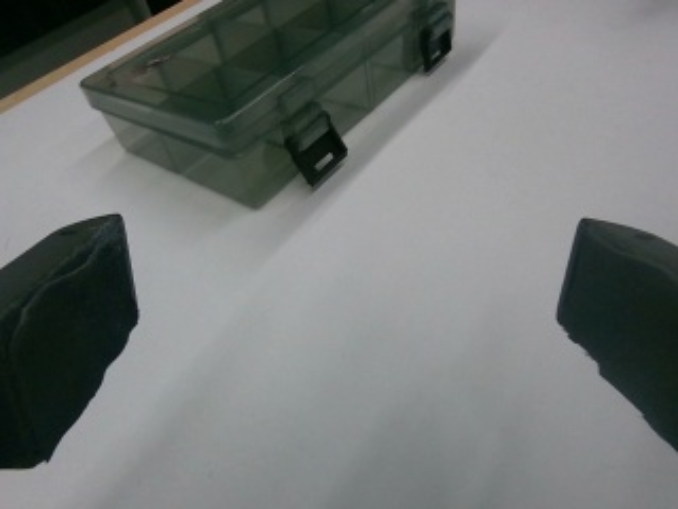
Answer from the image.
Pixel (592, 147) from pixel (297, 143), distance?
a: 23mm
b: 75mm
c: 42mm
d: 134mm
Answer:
d
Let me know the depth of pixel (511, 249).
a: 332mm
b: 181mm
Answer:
b
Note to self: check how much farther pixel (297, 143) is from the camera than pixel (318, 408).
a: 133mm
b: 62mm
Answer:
b
